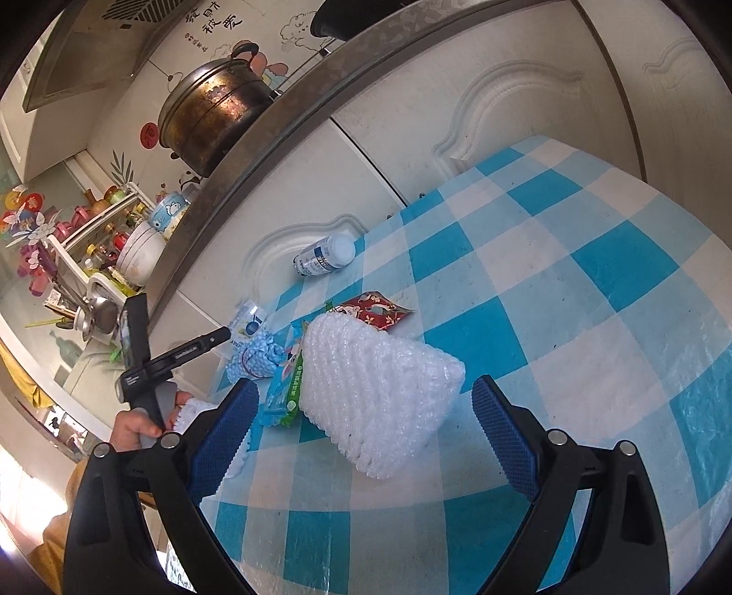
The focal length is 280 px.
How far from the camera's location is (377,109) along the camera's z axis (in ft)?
0.901

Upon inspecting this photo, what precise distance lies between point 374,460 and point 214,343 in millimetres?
270

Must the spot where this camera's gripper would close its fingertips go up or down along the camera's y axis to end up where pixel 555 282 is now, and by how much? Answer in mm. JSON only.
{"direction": "up", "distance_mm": 49}

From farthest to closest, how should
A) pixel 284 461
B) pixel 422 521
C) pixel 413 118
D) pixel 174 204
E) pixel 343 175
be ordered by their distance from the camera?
1. pixel 174 204
2. pixel 343 175
3. pixel 413 118
4. pixel 284 461
5. pixel 422 521

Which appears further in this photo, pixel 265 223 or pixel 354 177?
pixel 265 223

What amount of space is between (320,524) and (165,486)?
127 mm

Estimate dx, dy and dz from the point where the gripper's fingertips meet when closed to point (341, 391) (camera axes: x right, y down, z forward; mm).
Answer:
(-14, 5, -1)

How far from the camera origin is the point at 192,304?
1.561 ft

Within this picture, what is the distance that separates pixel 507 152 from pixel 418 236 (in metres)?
0.163

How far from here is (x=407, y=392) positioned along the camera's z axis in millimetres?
110

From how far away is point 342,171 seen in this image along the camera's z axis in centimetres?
32.8

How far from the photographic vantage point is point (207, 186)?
0.305m

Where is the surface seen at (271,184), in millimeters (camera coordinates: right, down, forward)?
(-127, -157, 335)

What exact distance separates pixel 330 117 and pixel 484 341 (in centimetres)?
30.0

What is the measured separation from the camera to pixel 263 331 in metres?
0.270

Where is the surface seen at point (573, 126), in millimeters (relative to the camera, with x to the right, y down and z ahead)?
(287, -245, 254)

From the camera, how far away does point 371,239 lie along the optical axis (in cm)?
34.9

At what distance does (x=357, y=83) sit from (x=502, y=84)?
177mm

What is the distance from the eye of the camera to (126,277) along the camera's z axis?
1.427ft

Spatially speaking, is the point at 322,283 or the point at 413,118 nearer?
the point at 413,118

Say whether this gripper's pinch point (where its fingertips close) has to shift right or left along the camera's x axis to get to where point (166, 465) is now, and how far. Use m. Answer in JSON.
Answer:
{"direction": "left", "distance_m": 0.056}

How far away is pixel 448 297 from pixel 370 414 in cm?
11.1

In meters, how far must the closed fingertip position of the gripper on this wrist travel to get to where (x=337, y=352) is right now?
0.020

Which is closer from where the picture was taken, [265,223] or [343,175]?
[343,175]

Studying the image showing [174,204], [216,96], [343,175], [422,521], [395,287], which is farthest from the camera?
[174,204]

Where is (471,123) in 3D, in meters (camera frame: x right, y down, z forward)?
(0.128, -0.220, 0.279)

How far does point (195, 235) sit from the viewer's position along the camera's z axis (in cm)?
35.4
